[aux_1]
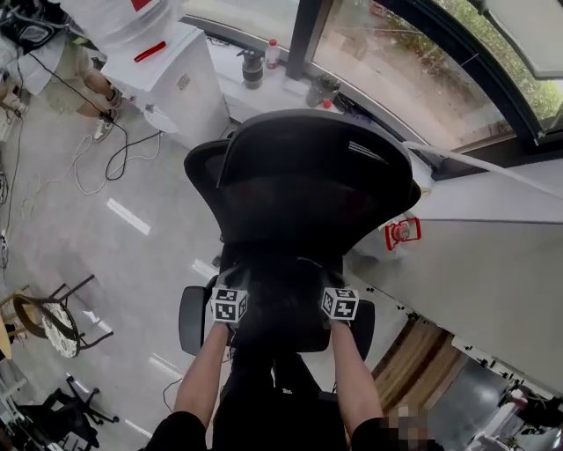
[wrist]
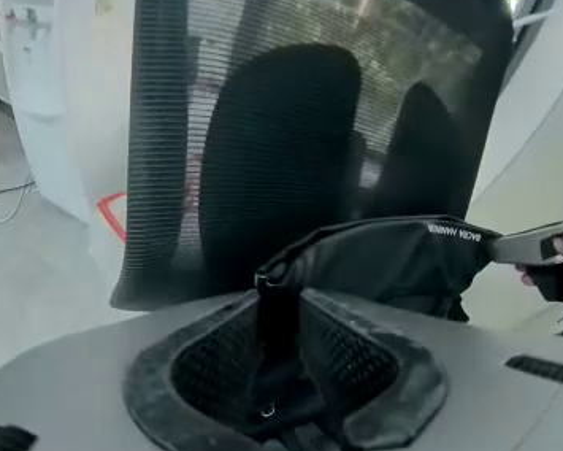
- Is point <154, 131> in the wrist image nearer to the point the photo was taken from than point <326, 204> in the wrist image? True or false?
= True.
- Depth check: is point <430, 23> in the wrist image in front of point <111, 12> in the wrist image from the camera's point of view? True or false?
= True.
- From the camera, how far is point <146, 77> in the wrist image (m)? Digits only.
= 0.12
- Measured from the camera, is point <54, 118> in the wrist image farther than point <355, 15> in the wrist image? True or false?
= True.
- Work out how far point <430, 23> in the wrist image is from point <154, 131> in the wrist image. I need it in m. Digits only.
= 0.29
